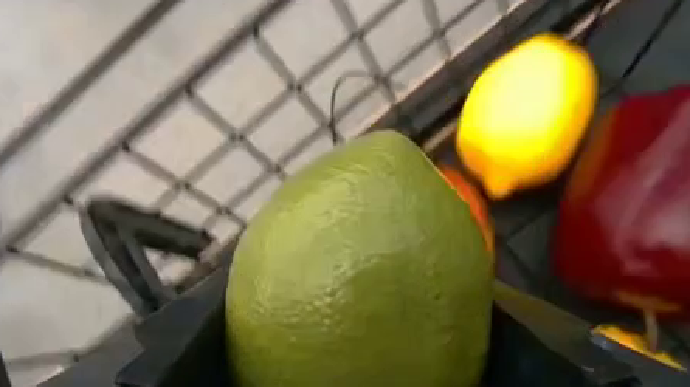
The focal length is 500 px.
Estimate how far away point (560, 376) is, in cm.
6.6
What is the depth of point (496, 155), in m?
0.200
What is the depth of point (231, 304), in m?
0.084
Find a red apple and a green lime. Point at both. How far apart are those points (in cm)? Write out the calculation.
Red apple: pixel (681, 200), depth ≈ 15.9 cm
Green lime: pixel (360, 301), depth ≈ 7.3 cm
Gap in the image plane ≈ 11.4 cm
Depth gap = 15.9 − 7.3 = 8.6 cm
Distance = √(gap in the image plane² + depth gap²) = √(11.4² + 8.6²) = 14.3 cm
